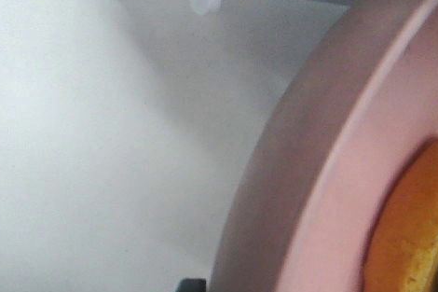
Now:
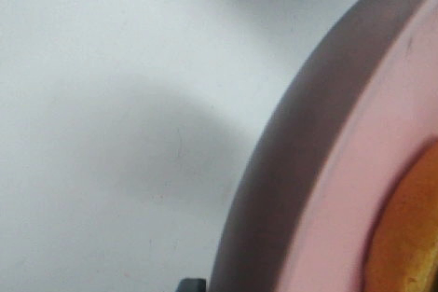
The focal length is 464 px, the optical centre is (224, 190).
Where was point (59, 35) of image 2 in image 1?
out of view
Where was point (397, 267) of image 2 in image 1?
moved
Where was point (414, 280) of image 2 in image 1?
moved
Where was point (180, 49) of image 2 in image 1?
[90, 193]
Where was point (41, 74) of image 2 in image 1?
out of view
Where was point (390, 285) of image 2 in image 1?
moved
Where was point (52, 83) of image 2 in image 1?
out of view
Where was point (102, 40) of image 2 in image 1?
out of view
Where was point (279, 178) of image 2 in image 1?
moved
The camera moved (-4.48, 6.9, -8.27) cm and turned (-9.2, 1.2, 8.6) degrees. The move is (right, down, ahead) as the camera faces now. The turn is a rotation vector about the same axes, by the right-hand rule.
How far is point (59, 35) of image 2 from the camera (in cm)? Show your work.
Same point in image 1: out of view, so can't triangulate
Depth: about 26.0 cm
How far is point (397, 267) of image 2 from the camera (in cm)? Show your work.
Same point in image 1: it moved, so can't triangulate
Depth: about 14.7 cm
